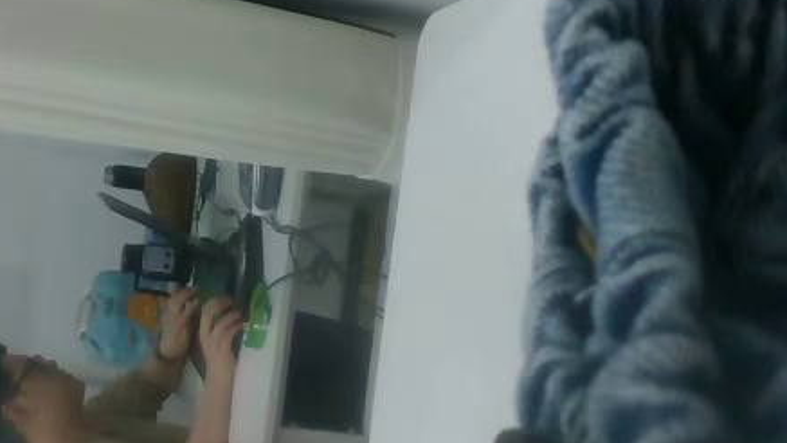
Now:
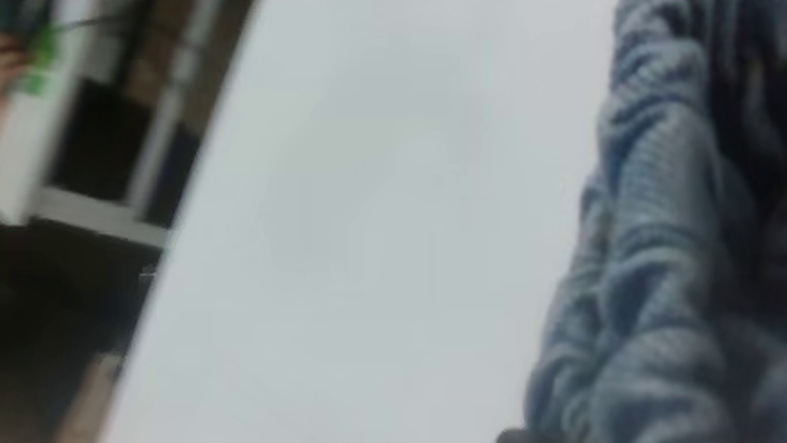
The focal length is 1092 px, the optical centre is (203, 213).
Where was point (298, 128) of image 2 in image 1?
[430, 359]
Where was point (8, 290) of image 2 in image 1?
out of view
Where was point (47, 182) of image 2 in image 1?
[283, 423]
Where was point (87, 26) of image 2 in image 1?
[286, 279]
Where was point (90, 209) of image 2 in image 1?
[328, 441]
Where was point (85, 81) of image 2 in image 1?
[296, 327]
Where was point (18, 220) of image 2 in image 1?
out of view
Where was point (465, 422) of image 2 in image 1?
out of view
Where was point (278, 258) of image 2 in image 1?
out of view
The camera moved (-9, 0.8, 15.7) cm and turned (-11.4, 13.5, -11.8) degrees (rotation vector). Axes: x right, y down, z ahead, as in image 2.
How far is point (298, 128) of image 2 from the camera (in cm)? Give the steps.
Same point in image 1: (430, 359)
Lens distortion: small
Corrected for the turn = (430, 359) rotated by (11.4, -13.5, 11.8) degrees = (158, 157)
Disparity in x = 158 - 298 = -140 px
Pixels from centre = 158 - 203 = -45 px
Depth = (focal length × move right - pixels from centre × move ahead) / disparity = (1092 × (-9) - (-45) × 15.7) / (-140) = (-9828 - (-706.5)) / (-140) = -9121.5 / (-140) = 65.2 cm
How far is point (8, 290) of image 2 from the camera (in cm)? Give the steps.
Same point in image 1: out of view, so can't triangulate
Depth by eye ≈ 184.0 cm
